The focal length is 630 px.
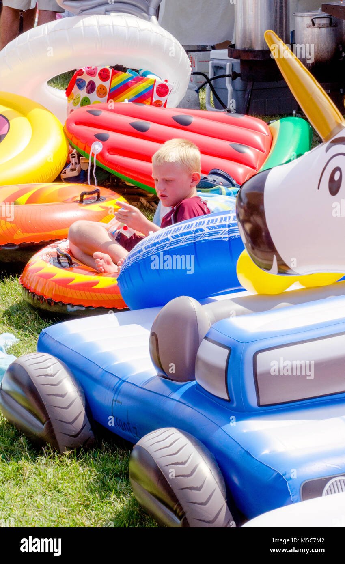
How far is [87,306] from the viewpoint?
2.56 m

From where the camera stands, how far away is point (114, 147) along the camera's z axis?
12.3 feet

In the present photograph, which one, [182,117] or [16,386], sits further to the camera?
[182,117]

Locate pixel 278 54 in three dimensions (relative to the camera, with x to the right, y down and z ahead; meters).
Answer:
(0.21, -0.45, 1.26)

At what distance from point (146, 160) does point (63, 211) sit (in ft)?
2.62

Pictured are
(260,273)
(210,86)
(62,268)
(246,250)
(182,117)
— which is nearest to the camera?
(246,250)

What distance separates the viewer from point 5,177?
362 centimetres

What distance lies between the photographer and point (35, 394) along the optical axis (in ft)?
5.67

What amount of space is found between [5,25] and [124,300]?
526cm

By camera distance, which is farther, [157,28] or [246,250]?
[157,28]

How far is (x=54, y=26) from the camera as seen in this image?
4531mm

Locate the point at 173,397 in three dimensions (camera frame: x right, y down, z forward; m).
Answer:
(0.00, 0.29, 1.57)

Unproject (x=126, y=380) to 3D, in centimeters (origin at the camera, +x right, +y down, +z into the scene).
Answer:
(-13, 27, 171)

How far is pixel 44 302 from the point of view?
2.62 m

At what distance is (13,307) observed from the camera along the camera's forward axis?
2.86m

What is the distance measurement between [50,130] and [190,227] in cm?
236

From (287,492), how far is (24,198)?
2.46 metres

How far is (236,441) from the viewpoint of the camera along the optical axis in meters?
1.35

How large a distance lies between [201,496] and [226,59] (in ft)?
16.9

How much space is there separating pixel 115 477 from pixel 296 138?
2839 mm

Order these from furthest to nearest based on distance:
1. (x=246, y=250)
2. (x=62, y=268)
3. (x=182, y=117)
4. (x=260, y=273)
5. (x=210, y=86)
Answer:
(x=210, y=86) > (x=182, y=117) > (x=62, y=268) > (x=260, y=273) > (x=246, y=250)

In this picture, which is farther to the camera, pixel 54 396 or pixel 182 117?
pixel 182 117

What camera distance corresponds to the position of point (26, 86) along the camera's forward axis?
15.4ft
